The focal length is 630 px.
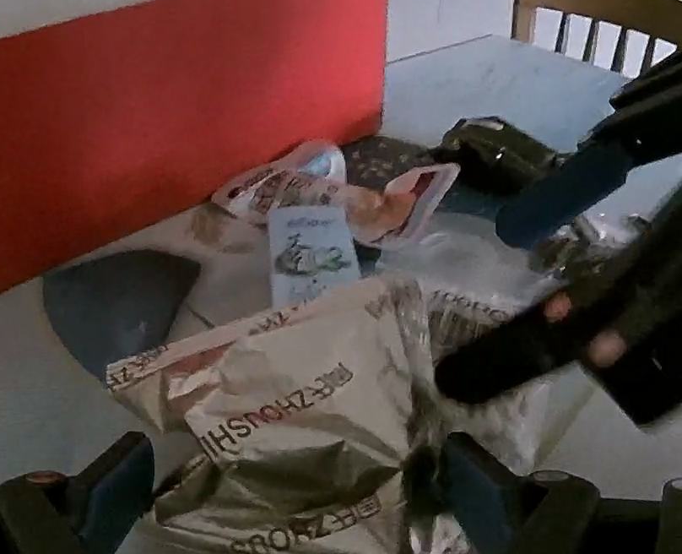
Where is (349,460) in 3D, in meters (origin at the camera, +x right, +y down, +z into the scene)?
(0.002, 0.039, 0.131)

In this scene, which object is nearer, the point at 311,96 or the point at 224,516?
the point at 224,516

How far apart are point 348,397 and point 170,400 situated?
4.1cm

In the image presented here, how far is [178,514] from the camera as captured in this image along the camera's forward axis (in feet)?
0.441

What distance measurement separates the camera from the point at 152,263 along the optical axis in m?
0.268

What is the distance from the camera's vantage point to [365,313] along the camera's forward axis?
15.8cm

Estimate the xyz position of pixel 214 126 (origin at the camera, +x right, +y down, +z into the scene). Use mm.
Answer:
(-59, -72, 291)

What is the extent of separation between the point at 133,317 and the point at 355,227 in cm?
10.0

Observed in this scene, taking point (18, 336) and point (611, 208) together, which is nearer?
point (18, 336)

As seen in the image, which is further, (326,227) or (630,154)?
(326,227)

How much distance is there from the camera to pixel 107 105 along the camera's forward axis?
0.798 feet

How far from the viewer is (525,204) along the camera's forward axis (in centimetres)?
21.9

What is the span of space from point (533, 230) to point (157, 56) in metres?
0.168

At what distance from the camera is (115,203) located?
271 mm

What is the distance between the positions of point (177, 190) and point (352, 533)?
20.9cm

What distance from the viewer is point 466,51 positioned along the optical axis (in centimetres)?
56.2

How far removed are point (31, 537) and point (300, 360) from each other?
8.1 centimetres

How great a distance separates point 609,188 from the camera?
20.1 centimetres

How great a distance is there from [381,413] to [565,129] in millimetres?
344

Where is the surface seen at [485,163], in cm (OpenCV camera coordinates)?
(7.6, -5.9, 32.2)

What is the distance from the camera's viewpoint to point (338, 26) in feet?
1.046

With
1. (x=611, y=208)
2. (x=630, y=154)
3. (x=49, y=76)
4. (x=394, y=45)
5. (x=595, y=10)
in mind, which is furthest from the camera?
(x=394, y=45)

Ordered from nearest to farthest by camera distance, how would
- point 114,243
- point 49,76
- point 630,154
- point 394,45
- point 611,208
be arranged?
1. point 630,154
2. point 49,76
3. point 114,243
4. point 611,208
5. point 394,45
